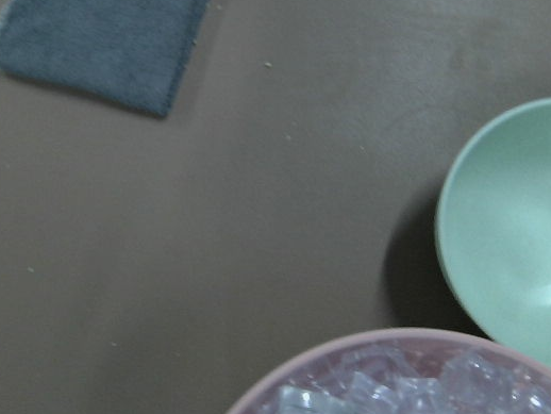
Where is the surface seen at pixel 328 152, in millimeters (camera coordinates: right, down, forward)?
(33, -34, 310)

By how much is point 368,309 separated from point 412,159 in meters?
0.096

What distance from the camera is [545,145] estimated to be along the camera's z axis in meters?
0.278

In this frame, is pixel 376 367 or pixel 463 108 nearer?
pixel 376 367

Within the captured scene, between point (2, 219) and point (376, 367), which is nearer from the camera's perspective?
point (376, 367)

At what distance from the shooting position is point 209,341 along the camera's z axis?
0.969 feet

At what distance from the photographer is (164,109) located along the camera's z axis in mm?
308

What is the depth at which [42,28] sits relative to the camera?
1.022 ft

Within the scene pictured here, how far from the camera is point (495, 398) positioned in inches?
8.57

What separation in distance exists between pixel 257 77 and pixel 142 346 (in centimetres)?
18.3

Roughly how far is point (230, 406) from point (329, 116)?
186 millimetres

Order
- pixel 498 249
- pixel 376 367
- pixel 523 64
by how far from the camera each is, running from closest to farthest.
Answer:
1. pixel 376 367
2. pixel 498 249
3. pixel 523 64

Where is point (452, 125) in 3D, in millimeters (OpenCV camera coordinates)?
(110, -51, 311)

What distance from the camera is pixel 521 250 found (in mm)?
294

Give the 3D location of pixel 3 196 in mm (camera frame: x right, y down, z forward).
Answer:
(-174, -7, 309)

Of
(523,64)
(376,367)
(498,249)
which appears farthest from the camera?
(523,64)

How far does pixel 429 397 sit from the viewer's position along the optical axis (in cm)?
22.5

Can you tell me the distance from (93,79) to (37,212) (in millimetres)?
91

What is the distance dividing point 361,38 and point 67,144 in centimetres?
20.2

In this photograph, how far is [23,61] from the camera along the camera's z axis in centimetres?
30.8

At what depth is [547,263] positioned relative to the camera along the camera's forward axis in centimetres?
29.3

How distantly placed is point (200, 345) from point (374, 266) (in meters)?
0.115
